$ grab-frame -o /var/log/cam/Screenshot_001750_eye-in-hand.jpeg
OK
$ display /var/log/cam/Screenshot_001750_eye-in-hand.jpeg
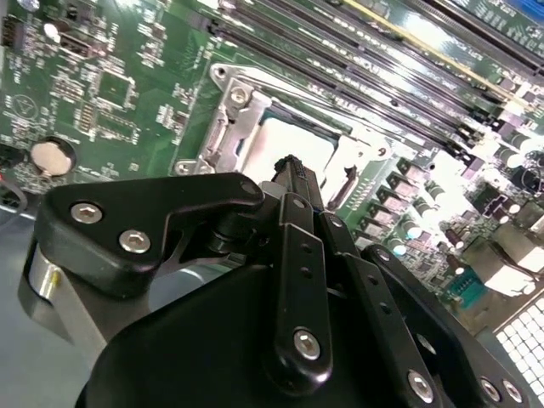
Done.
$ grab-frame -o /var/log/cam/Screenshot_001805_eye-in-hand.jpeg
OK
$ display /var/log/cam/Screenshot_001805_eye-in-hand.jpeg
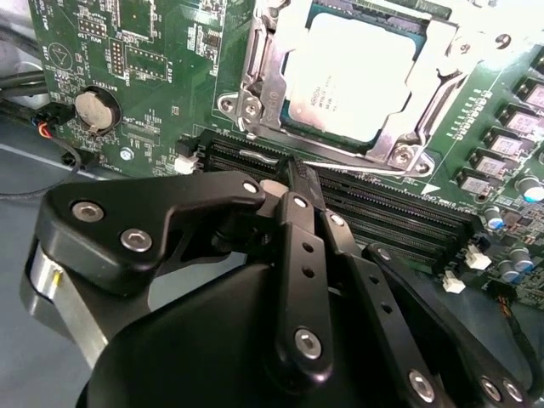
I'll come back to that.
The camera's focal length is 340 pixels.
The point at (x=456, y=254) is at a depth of 0.17 m.
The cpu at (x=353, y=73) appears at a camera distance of 0.13 m.
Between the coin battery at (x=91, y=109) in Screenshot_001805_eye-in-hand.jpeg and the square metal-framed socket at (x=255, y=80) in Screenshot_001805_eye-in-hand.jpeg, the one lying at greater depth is the coin battery.
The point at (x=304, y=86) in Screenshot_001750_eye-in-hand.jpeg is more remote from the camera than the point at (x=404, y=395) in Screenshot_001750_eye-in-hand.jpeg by 0.10 m.
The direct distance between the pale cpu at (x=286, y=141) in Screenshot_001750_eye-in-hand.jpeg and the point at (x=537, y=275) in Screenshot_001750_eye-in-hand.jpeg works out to 0.17 m.
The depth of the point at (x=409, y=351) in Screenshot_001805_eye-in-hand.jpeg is 0.07 m.
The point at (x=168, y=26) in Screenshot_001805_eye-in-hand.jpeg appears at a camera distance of 0.14 m.
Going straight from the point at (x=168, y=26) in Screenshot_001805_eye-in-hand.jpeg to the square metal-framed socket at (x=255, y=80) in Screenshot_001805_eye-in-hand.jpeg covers 0.04 m.
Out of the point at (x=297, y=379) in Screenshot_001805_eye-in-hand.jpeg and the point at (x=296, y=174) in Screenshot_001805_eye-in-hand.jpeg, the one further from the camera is the point at (x=296, y=174) in Screenshot_001805_eye-in-hand.jpeg.
